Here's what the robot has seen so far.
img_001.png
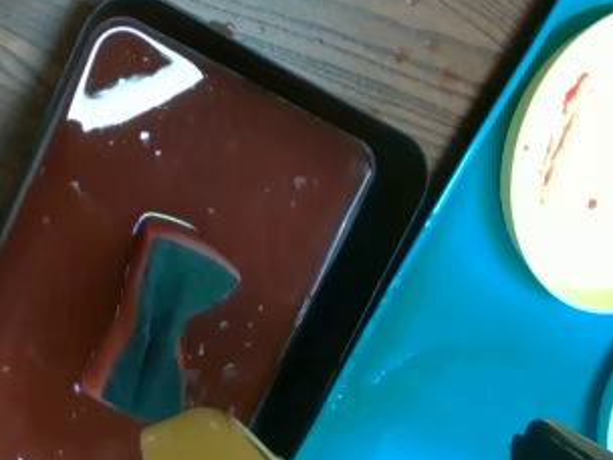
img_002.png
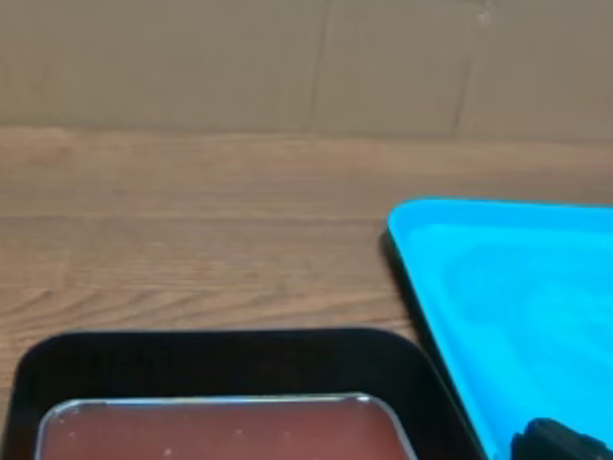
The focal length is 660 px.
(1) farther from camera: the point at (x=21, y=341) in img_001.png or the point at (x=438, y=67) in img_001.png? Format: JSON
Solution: {"value": "point at (x=438, y=67) in img_001.png"}
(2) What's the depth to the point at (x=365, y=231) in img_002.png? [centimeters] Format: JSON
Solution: {"value_cm": 49.3}
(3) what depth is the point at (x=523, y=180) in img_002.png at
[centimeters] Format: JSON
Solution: {"value_cm": 60.5}
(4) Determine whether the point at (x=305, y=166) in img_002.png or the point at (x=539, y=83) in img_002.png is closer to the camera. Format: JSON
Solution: {"value": "point at (x=305, y=166) in img_002.png"}
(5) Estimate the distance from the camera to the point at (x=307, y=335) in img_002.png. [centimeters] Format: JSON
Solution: {"value_cm": 31.8}
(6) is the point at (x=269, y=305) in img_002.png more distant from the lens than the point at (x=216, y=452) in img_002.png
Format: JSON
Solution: {"value": true}
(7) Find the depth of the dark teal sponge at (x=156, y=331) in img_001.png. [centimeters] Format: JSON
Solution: {"value_cm": 31.0}
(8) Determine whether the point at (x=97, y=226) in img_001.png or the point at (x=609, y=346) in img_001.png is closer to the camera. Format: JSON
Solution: {"value": "point at (x=97, y=226) in img_001.png"}
